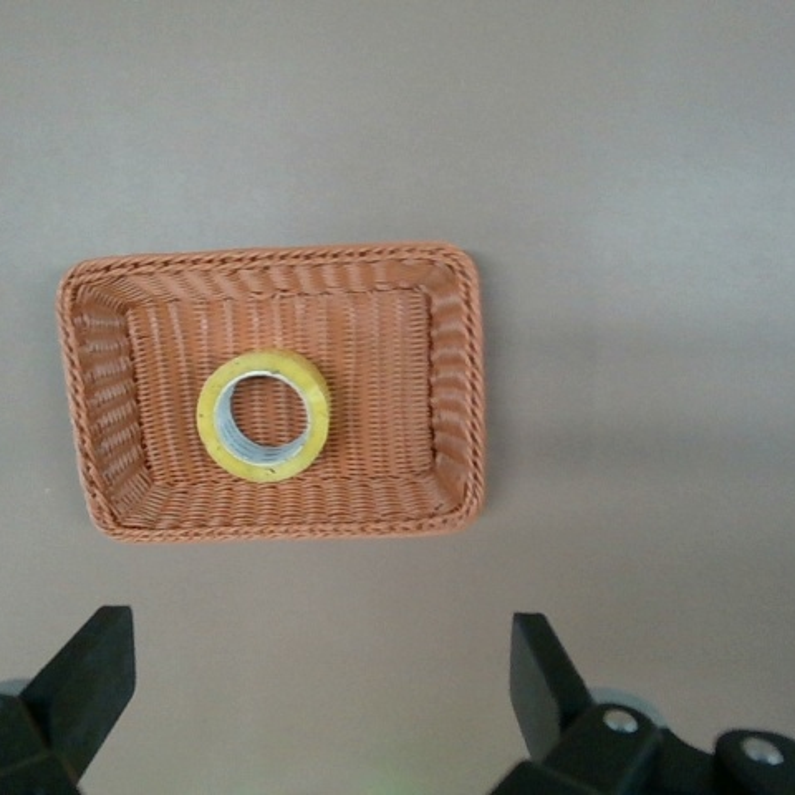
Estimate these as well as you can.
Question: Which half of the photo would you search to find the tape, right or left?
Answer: left

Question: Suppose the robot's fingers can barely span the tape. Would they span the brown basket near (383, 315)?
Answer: no

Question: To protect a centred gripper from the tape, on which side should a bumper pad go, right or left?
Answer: left

